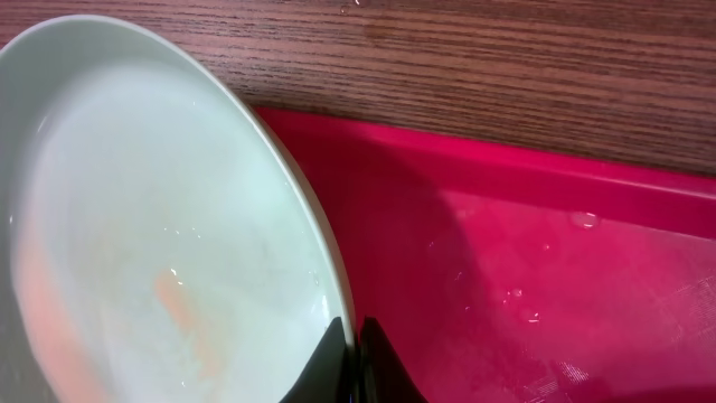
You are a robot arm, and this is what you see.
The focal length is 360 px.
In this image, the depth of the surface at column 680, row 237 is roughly 10 cm.
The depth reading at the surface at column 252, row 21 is 13 cm.
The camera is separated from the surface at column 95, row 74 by 12 cm.
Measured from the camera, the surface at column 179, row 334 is 12 cm away.
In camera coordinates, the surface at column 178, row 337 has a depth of 12 cm.
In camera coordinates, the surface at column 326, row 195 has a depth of 13 cm.
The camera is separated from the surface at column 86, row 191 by 13 cm.
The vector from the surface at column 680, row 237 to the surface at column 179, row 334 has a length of 16 cm.
